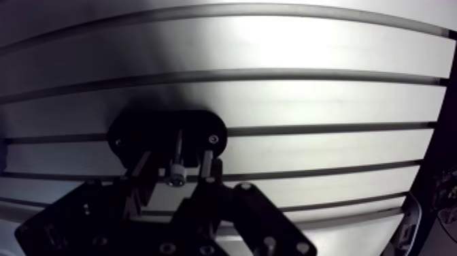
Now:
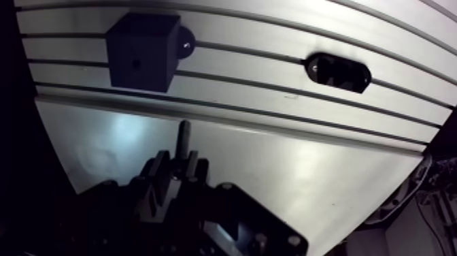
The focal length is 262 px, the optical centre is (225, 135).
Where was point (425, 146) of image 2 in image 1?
[404, 197]
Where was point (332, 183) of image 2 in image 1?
out of view
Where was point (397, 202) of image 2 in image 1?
out of view
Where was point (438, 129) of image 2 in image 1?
[417, 166]
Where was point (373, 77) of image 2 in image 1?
[235, 126]
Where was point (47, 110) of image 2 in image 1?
out of view
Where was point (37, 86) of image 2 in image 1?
out of view
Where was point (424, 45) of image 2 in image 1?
[319, 29]
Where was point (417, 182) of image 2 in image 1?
[405, 248]
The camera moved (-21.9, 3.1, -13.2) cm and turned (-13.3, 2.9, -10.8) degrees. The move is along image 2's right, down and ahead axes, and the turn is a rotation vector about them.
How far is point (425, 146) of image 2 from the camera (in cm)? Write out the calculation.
In image 1: (404, 197)
Lens distortion: too large to triangulate
Depth ≈ 43.1 cm
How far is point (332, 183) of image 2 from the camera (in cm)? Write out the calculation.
In image 1: out of view, so can't triangulate
Depth ≈ 50.5 cm
